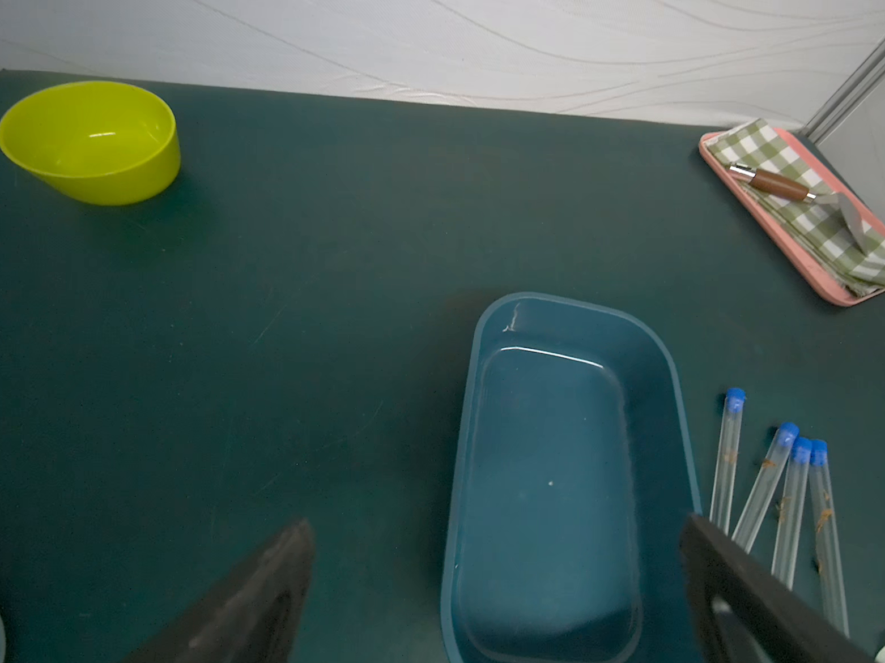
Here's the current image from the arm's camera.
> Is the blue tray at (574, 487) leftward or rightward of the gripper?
Right, as far as I can tell.
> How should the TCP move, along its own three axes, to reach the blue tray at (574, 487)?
It's 6.3 cm right, 15.4 cm down and 15.3 cm forward.
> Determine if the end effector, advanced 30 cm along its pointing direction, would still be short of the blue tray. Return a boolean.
false
